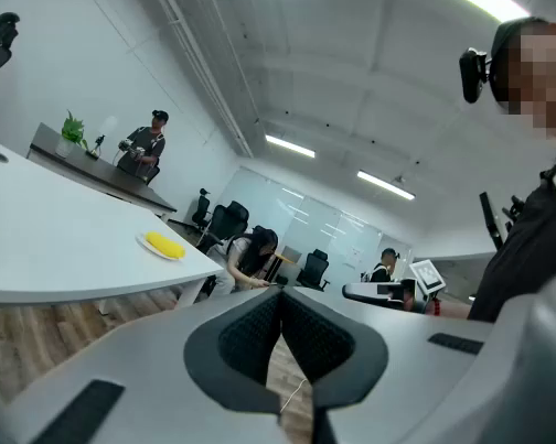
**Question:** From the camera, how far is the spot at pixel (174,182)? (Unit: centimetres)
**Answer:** 334.1

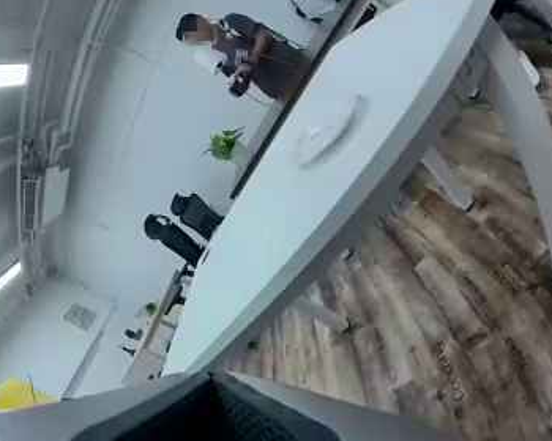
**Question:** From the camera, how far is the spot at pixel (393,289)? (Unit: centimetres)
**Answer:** 106.1

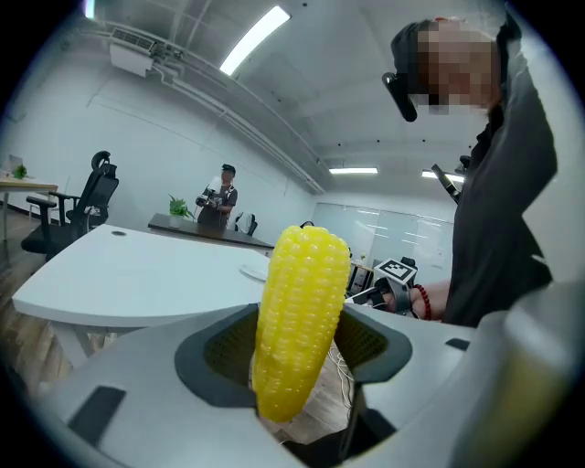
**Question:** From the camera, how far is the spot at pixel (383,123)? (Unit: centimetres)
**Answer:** 218.5

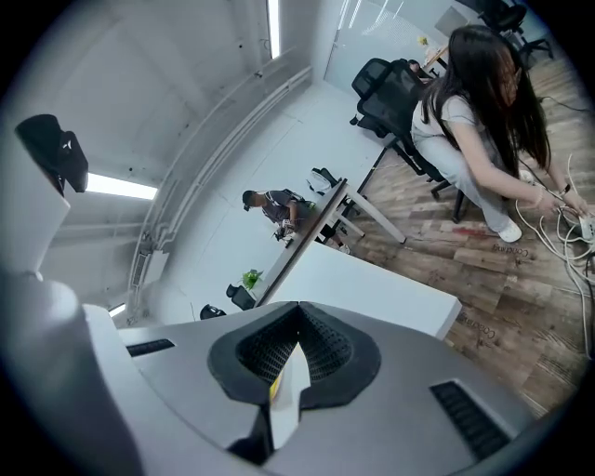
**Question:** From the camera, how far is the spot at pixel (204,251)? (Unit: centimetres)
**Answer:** 288.5

